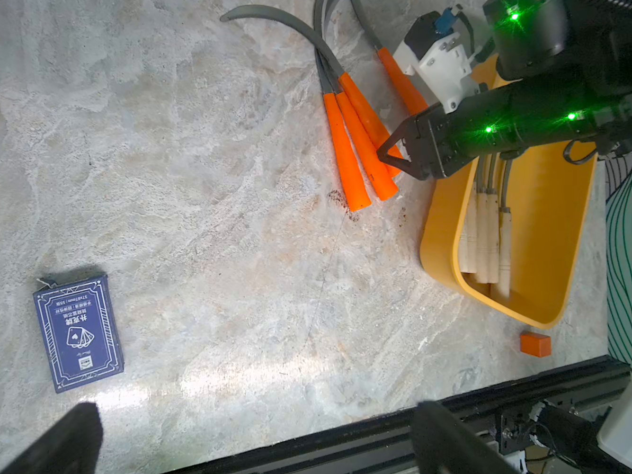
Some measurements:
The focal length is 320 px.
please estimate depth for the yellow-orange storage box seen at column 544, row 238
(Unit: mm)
601 millimeters.
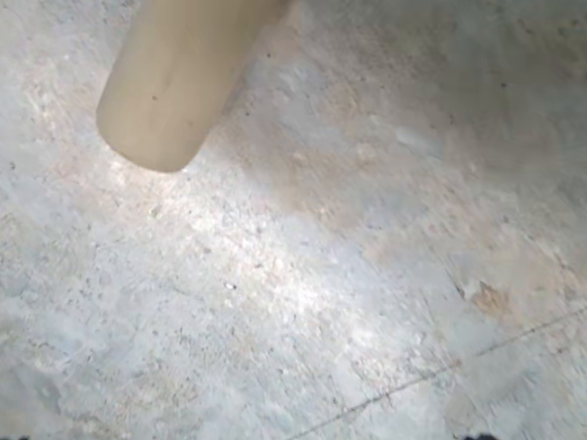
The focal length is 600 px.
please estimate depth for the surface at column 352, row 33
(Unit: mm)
128 millimeters.
